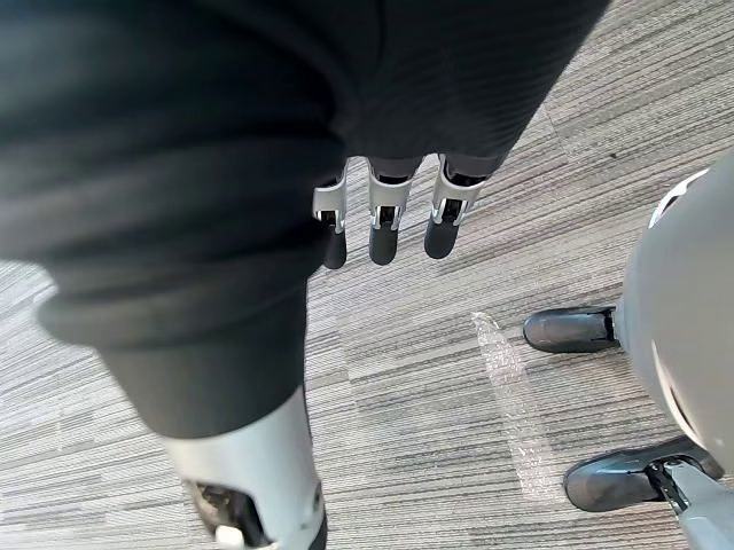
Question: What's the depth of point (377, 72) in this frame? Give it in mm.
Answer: 62 millimeters.

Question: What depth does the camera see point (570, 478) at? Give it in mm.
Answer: 507 millimeters.

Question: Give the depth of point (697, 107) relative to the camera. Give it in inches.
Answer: 19.5 inches.

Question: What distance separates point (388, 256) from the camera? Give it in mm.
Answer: 195 millimeters.

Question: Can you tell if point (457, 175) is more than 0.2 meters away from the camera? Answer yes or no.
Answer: No.

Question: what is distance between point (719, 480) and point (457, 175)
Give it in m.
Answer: 0.597 meters.

